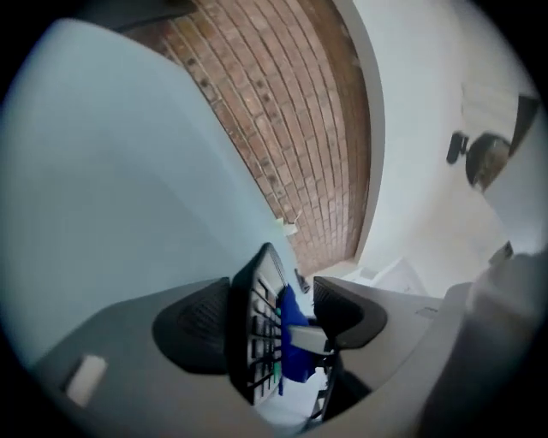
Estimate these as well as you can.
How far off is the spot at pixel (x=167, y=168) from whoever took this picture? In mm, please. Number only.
119
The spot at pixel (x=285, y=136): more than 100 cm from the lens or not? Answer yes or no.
no
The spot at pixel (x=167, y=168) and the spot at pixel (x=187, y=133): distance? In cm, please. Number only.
12.0
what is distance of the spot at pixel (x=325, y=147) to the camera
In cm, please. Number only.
58.3
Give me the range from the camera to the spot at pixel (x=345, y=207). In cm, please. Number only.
90.9
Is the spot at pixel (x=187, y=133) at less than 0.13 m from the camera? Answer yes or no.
no
